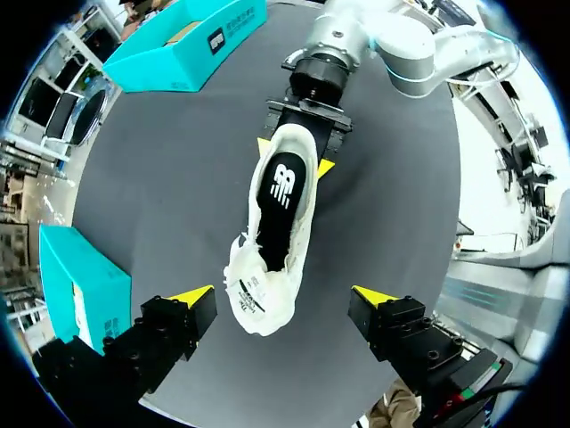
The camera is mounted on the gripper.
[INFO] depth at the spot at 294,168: 10.3 inches
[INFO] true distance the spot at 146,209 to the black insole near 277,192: 9.9 inches
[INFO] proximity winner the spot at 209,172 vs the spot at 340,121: the spot at 340,121
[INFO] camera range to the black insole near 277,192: 10.4 inches
